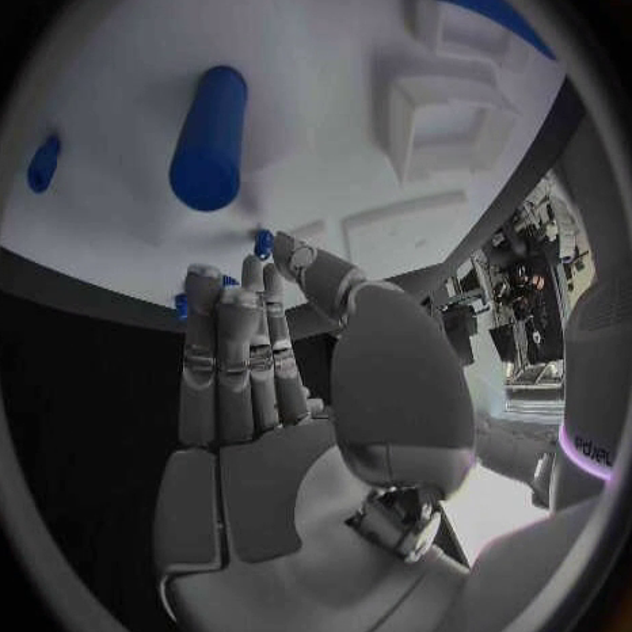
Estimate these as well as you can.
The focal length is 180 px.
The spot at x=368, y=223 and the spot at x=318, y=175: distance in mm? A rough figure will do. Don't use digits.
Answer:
fifty-six millimetres
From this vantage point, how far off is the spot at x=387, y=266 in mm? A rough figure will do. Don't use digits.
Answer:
two hundred thirty millimetres
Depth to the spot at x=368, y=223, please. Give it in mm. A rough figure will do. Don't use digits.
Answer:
one hundred thirty-four millimetres
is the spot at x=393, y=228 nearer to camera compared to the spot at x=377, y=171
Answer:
no
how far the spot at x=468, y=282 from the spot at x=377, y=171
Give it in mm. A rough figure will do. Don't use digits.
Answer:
one thousand four hundred ninety-four millimetres
